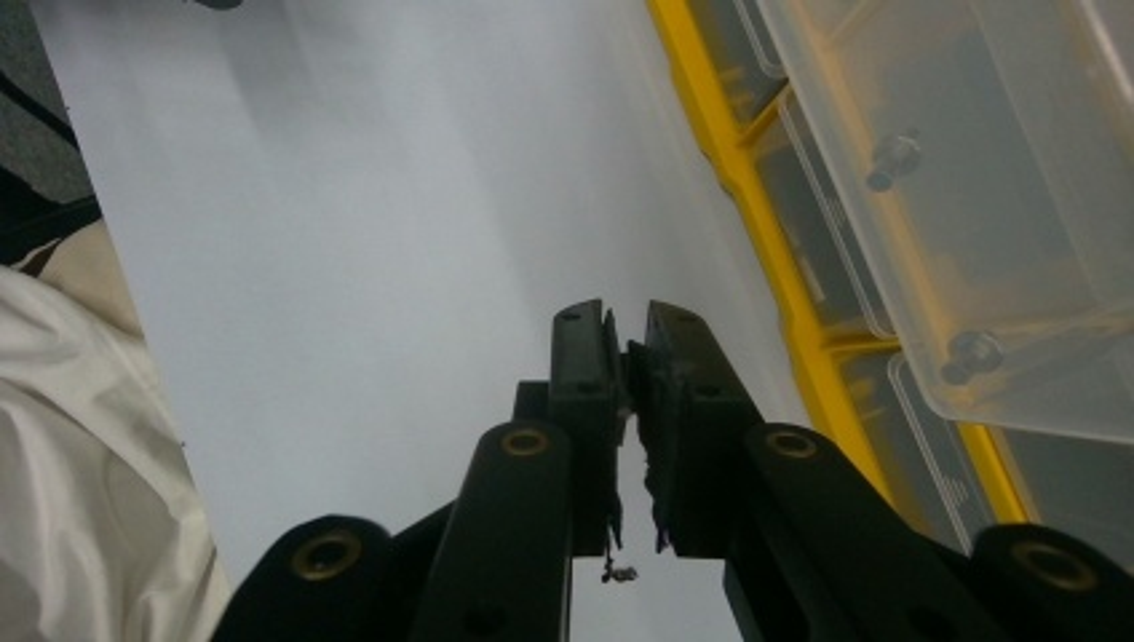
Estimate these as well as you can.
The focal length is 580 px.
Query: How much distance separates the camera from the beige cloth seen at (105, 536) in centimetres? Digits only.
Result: 34.7
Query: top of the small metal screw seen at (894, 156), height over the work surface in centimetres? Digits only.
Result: 13.9
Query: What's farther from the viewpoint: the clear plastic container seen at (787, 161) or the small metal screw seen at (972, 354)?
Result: clear plastic container
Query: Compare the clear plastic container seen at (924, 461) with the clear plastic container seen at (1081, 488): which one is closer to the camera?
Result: clear plastic container seen at (1081, 488)
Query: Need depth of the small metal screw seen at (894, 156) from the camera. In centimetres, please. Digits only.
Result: 21.5
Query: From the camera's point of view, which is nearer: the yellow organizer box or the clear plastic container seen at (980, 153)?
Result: clear plastic container
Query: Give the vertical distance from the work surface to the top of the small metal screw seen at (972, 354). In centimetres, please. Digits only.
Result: 14.1
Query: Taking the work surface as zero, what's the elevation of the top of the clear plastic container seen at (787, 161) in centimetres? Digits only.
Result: 9.8
